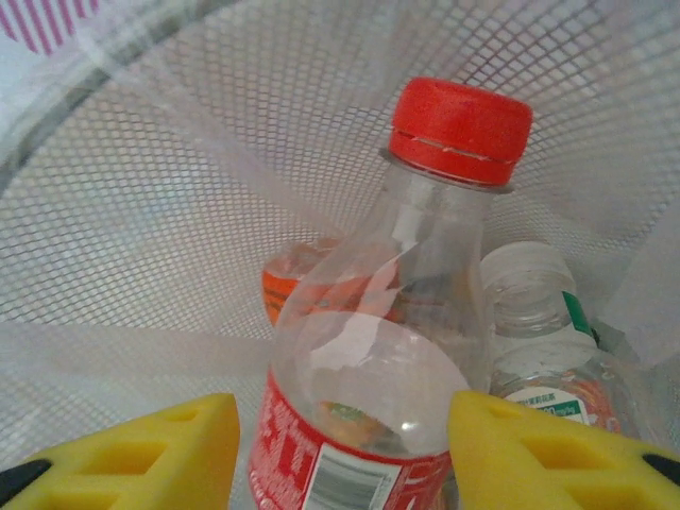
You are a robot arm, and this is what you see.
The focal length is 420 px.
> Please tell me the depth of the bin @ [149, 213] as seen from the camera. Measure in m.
0.15 metres
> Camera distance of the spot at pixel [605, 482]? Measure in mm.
57 millimetres
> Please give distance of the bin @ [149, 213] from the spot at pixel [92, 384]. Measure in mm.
70 millimetres
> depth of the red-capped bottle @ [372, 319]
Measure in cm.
10 centimetres
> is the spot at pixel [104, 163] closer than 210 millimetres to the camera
yes
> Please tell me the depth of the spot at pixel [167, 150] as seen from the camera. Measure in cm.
14 centimetres
